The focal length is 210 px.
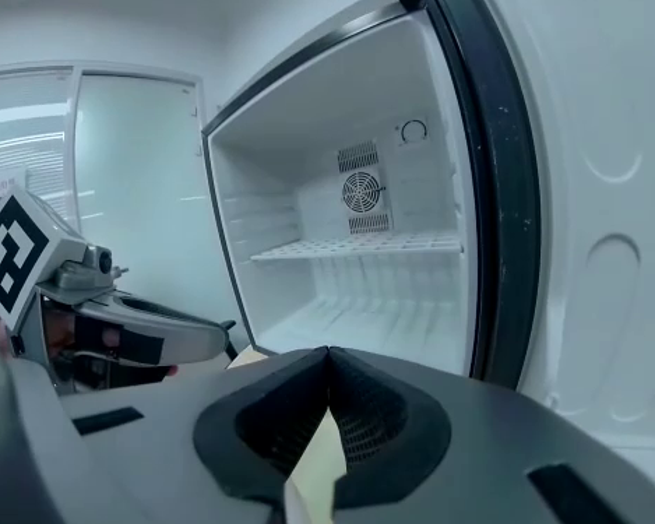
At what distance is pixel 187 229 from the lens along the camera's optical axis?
1.318m

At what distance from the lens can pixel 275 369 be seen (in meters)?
0.087

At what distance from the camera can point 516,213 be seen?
99 millimetres

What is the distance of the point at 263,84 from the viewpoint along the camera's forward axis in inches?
8.88

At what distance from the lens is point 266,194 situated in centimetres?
43.1

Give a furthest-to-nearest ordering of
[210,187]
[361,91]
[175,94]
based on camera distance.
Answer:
[175,94], [210,187], [361,91]

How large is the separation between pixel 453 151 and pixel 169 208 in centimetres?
159.2

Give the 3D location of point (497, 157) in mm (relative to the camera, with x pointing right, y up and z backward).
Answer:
(101, 61, -96)

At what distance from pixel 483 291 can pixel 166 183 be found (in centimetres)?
168.1

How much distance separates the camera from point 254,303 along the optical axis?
408mm

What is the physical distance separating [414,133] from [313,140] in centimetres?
21.1

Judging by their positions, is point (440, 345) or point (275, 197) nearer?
point (440, 345)

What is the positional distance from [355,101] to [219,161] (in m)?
0.257

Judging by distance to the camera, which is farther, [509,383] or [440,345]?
[440,345]

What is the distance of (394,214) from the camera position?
398 mm

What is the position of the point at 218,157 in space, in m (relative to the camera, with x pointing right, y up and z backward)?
(-0.198, 0.188, -0.335)

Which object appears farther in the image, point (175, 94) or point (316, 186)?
point (175, 94)

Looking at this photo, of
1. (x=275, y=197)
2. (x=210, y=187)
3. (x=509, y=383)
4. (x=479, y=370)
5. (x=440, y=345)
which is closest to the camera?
(x=509, y=383)

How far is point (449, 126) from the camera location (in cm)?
15.1

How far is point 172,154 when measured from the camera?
118.9 cm

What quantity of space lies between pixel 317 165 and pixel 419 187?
232 mm

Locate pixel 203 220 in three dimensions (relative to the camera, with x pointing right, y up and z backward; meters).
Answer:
(-0.907, 0.298, -1.404)

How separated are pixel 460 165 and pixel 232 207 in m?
0.361
